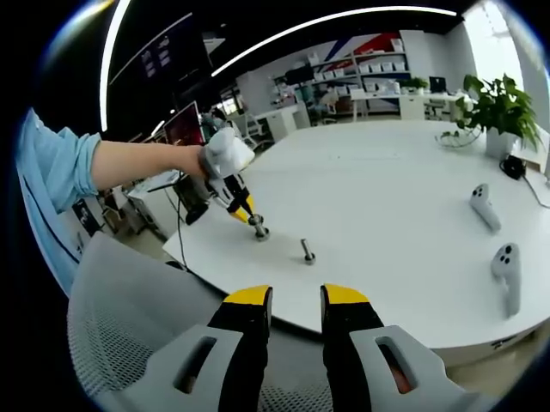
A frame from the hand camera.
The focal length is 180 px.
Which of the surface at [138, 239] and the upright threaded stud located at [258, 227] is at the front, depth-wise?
The upright threaded stud located at [258, 227].
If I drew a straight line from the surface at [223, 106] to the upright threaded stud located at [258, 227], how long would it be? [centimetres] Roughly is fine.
600 cm.
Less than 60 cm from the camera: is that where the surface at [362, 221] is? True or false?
True.
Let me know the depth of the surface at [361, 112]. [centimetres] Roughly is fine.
426 cm.
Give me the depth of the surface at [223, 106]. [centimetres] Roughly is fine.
498 cm.
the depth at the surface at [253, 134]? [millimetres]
3931 mm.
